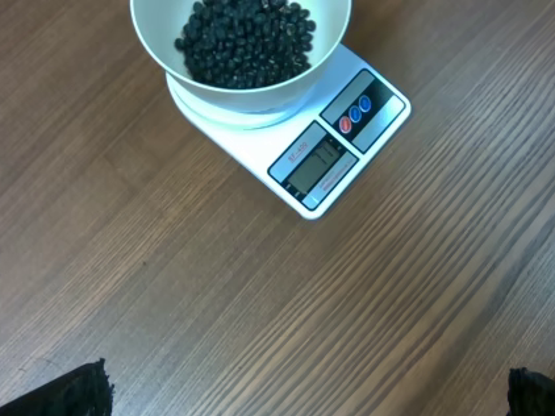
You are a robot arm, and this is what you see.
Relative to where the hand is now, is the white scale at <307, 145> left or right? Confirmed: left.
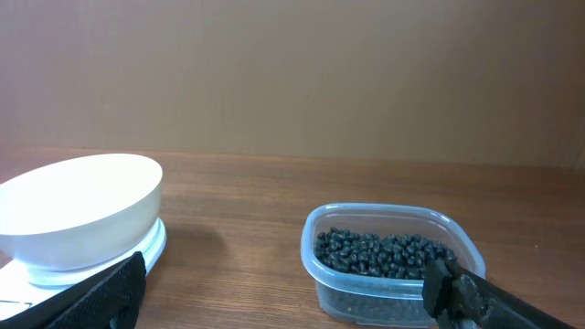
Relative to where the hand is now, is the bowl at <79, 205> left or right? Confirmed: left.
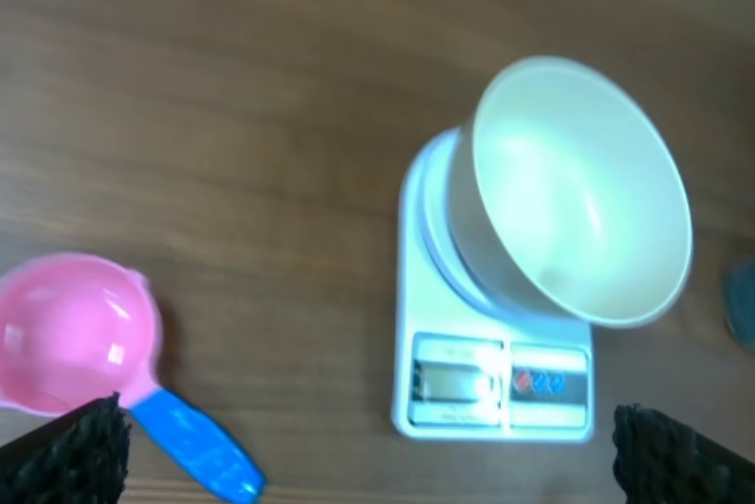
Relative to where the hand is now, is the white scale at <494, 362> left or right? Confirmed: right.
